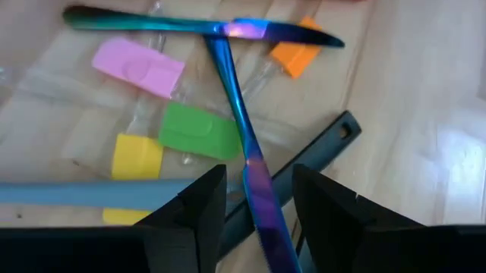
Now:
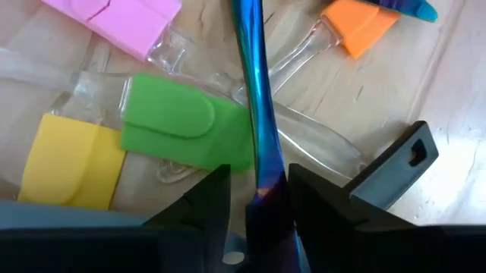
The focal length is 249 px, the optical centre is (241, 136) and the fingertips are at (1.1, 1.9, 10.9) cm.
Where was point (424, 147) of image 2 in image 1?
[349, 126]
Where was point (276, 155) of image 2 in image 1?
[254, 138]
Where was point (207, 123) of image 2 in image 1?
[208, 127]
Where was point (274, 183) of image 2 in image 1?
[255, 156]
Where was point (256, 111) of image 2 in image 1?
[238, 115]
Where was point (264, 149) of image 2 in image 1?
[246, 135]
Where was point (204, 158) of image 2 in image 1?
[208, 149]
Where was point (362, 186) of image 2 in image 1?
[304, 155]
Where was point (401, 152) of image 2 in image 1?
[330, 131]
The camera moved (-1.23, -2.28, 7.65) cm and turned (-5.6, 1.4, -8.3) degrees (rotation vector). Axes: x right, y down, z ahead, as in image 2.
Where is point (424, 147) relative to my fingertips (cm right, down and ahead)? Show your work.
In image 1: (349, 126)
Lens distortion: small
Without the rotation = (349, 126) rotated by (5.6, -1.4, 8.3) degrees = (345, 117)
Parallax in x = 345 - 424 = -79 px
Pixels from centre = 345 - 241 = 104 px
Depth = (focal length * move right - pixels from centre * move ahead) / parallax = (249 * (-1.23) - 104 * 7.65) / (-79) = (-306.27 - 795.6) / (-79) = -1101.87 / (-79) = 13.9 cm
Right of the camera = (x - centre x) * depth / focal length = (424 - 241) * 13.9 / 249 = 10.2 cm
Down from the camera = (y - centre y) * depth / focal length = (147 - 136) * 13.9 / 249 = 0.6 cm
Offset = (right, down, depth) - fingertips = (10.2, 0.6, 13.9) - (1.1, 1.9, 10.9) = (9.1, -1.3, 3.0) cm
Would closing now pinch that exact spot? no
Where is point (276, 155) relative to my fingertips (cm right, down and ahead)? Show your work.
In image 1: (254, 138)
Lens distortion: small
Without the rotation = (254, 138) rotated by (5.6, -1.4, 8.3) degrees = (249, 115)
Parallax in y = 115 - 155 = -40 px
Pixels from centre = 115 - 136 = -21 px
Depth = (focal length * move down - pixels from centre * move ahead) / parallax = (249 * (-2.28) - (-21) * 7.65) / (-40) = (-567.72 - (-160.65)) / (-40) = -407.07 / (-40) = 10.2 cm
Right of the camera = (x - centre x) * depth / focal length = (276 - 241) * 10.2 / 249 = 1.4 cm
Down from the camera = (y - centre y) * depth / focal length = (155 - 136) * 10.2 / 249 = 0.8 cm
Offset = (right, down, depth) - fingertips = (1.4, 0.8, 10.2) - (1.1, 1.9, 10.9) = (0.3, -1.1, -0.7) cm
Would closing now pinch that exact spot? maybe
